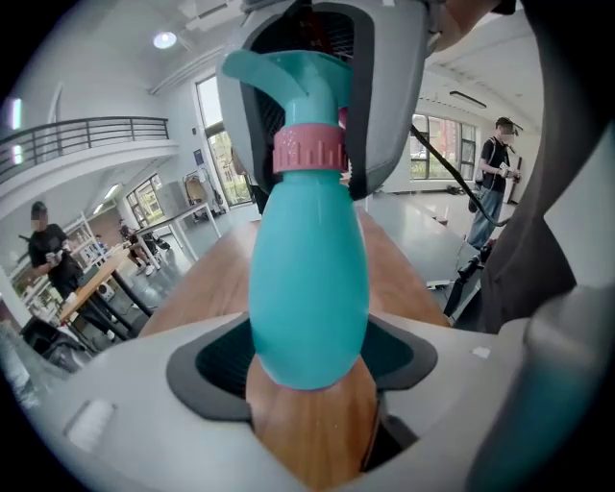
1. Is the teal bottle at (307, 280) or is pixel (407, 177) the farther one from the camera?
pixel (407, 177)
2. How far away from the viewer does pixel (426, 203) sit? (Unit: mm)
approx. 2667 millimetres
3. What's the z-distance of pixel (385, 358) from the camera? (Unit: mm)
approx. 72 millimetres
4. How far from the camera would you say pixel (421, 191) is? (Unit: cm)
approx. 349.1 centimetres
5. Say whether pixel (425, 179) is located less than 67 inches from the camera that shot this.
no
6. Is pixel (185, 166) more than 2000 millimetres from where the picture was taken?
yes
